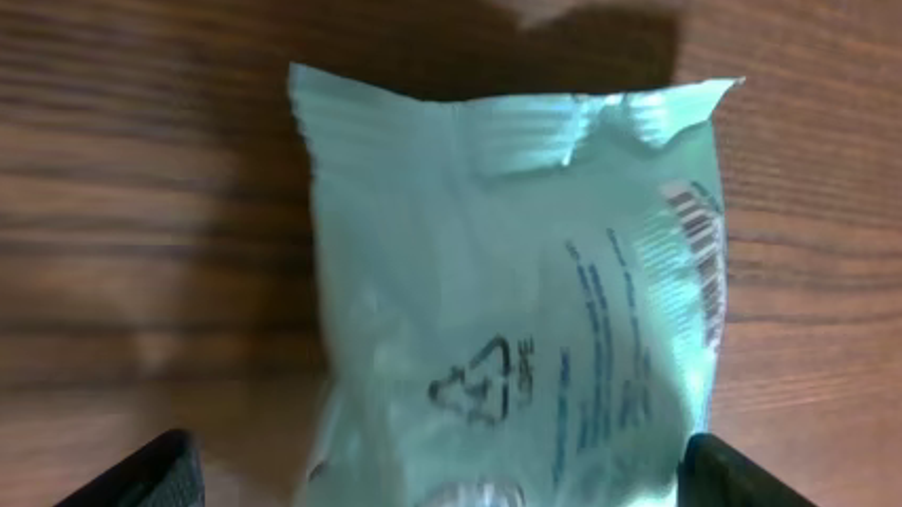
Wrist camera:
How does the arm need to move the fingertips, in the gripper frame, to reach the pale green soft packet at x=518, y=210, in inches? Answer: right: 0.5, up: 1.3, forward: 0.7
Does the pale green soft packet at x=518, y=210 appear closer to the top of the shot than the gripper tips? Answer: yes
